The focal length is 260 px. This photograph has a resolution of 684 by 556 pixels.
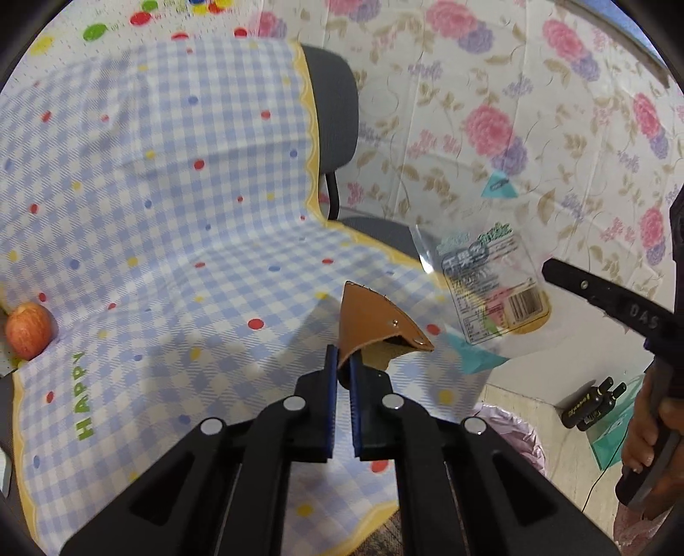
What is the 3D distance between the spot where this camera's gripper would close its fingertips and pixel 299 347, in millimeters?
102

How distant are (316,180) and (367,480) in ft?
1.481

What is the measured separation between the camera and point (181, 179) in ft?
0.943

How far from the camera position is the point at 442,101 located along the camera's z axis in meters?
0.415

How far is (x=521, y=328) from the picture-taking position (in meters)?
0.162

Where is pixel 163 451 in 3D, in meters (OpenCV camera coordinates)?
(-0.118, 0.108, 0.121)

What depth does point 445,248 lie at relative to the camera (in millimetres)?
208

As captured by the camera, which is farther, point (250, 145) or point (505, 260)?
point (250, 145)

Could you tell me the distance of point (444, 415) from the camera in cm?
19.5

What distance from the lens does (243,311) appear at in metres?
0.251

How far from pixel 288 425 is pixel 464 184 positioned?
572 millimetres

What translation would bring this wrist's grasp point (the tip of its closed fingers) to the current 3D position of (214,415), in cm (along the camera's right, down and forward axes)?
(-9.0, 5.5, 2.6)

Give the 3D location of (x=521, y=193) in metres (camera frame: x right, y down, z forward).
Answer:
(0.381, -0.201, 0.438)

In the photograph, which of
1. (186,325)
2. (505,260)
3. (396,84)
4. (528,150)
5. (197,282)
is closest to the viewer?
(505,260)

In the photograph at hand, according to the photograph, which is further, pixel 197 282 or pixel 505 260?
pixel 197 282

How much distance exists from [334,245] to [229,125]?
24.3 cm

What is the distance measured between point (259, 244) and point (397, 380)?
0.283 m

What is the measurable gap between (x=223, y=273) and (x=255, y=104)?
0.258 meters

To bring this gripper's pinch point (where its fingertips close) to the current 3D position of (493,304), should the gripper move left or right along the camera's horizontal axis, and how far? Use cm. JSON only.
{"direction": "right", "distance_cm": 11.7}

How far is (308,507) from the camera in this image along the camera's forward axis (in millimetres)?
137

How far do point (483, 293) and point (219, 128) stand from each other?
0.377m

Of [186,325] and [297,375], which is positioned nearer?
[297,375]

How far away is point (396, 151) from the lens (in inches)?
20.53

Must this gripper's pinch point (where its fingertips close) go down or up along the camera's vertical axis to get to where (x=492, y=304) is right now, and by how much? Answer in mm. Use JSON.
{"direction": "up", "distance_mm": 23}

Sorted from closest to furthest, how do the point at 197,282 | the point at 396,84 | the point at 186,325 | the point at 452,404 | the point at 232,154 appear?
the point at 452,404 → the point at 186,325 → the point at 197,282 → the point at 232,154 → the point at 396,84

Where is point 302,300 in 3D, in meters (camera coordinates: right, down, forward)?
(-0.042, 0.013, 0.280)

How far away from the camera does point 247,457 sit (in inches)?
2.06
